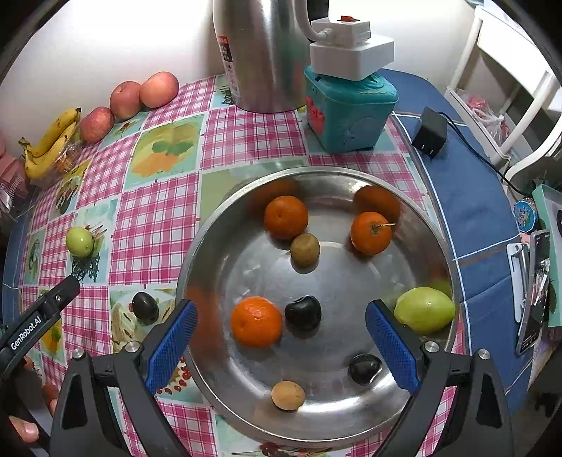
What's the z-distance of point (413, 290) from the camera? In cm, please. 15.0 centimeters.
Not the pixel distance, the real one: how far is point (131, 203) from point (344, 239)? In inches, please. 10.0 inches.
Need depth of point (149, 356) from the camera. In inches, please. 2.4 inches.
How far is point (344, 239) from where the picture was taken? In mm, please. 192 millimeters.
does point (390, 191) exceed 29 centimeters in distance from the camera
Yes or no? No.
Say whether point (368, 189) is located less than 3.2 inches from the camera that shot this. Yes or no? No.
